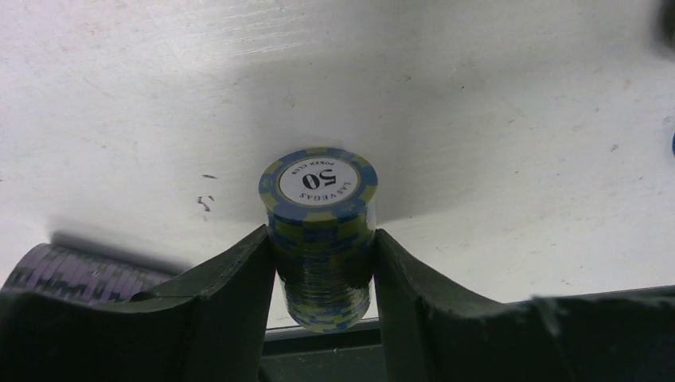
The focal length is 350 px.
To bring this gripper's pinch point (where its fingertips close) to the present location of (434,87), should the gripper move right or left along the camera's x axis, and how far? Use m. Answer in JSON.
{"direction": "right", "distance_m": 0.039}

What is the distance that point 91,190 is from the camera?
143 millimetres

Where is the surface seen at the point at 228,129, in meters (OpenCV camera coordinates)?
(-0.039, -0.024, 0.125)

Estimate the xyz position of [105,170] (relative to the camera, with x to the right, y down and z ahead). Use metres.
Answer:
(-0.092, -0.010, 0.136)

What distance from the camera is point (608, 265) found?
0.600 feet

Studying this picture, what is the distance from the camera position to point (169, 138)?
127 millimetres

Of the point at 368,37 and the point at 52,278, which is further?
the point at 52,278

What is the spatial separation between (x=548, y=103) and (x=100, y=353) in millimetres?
141

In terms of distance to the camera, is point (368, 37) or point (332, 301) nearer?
point (368, 37)

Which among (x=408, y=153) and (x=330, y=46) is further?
(x=408, y=153)

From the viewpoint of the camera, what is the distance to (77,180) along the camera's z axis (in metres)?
0.139

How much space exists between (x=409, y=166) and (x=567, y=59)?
0.063 meters

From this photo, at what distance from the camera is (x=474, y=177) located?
14.2cm

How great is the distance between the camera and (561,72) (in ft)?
0.373

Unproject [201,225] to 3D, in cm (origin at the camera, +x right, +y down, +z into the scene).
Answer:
(-6.1, 1.4, 15.7)

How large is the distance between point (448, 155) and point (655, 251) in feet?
0.447

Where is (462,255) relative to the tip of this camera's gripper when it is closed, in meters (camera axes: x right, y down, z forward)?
(0.070, 0.013, 0.025)

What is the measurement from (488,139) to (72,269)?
0.550 feet

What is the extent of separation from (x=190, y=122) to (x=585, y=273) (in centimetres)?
21.2

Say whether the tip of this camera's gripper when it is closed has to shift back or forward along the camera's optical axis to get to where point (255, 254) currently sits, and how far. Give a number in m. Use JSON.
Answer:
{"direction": "back", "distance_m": 0.037}

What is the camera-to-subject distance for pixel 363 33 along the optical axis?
10.5 centimetres

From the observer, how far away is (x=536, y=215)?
6.19 inches

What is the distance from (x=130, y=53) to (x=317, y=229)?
0.081m

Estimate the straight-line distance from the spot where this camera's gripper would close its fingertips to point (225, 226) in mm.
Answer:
46

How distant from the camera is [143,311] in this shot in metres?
0.052
